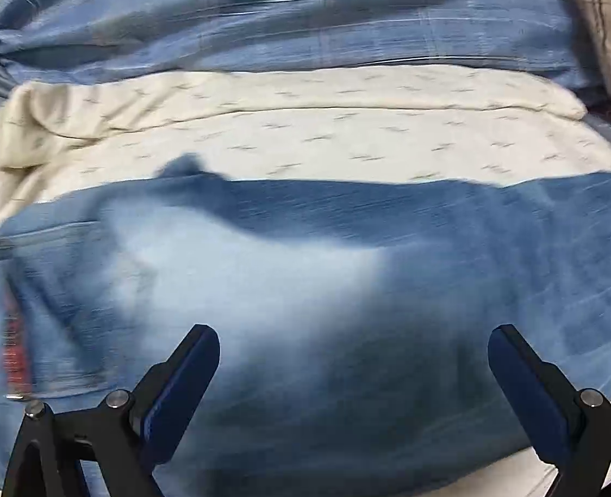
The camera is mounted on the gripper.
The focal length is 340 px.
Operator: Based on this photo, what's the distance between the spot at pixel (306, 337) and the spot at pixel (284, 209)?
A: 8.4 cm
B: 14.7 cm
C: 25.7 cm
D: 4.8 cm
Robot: A
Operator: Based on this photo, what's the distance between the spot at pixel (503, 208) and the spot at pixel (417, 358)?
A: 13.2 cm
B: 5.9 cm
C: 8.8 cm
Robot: A
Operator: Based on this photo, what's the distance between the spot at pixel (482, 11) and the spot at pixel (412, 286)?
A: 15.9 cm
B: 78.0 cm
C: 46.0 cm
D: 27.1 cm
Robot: C
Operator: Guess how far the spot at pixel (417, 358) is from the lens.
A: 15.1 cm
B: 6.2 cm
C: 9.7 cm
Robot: A
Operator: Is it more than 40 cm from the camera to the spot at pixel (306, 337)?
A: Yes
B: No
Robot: B
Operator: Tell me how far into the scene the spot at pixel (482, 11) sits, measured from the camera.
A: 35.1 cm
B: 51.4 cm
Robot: A
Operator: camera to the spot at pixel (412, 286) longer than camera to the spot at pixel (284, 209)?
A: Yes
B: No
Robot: B
